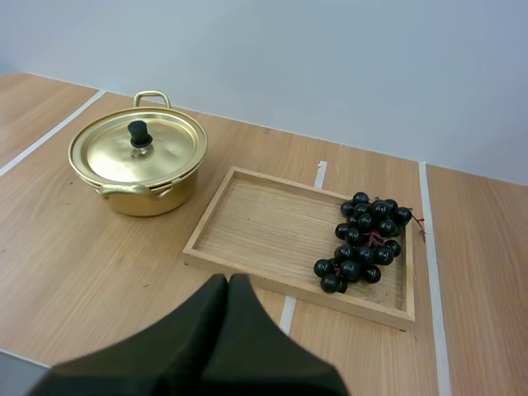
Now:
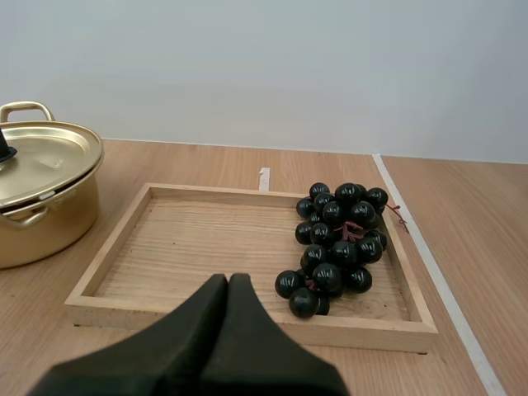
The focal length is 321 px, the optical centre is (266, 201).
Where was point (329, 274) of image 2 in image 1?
[351, 268]
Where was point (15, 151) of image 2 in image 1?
[151, 138]
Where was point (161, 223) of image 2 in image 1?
[240, 201]
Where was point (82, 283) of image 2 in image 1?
[191, 240]
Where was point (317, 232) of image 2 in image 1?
[350, 234]
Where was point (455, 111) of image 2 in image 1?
[504, 139]
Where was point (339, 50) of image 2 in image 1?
[407, 74]
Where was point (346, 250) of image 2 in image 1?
[367, 254]
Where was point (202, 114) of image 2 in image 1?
[279, 106]
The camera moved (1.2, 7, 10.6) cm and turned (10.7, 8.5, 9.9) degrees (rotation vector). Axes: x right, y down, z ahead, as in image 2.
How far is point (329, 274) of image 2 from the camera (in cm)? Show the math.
Match in image 1: (351, 268)
Lens distortion: small
With the camera's turn undone = (351, 268) rotated by (-10.7, -8.5, -9.9) degrees = (320, 318)
Parallax in y = 318 - 274 = 44 px
Pixels from centre = 318 - 201 = 117 px
Depth = (focal length · move down - pixels from centre · move ahead) / parallax = (321 · 7 - 117 · 10.6) / 44 = (2247 - 1240.2) / 44 = 1006.8 / 44 = 22.9 cm
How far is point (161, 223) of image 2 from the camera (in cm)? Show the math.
Match in image 1: (240, 201)
Lens distortion: small
With the camera's turn undone = (240, 201) rotated by (-10.7, -8.5, -9.9) degrees = (196, 271)
Parallax in y = 271 - 223 = 48 px
Pixels from centre = 271 - 201 = 70 px
Depth = (focal length · move down - pixels from centre · move ahead) / parallax = (321 · 7 - 70 · 10.6) / 48 = (2247 - 742) / 48 = 1505 / 48 = 31.4 cm
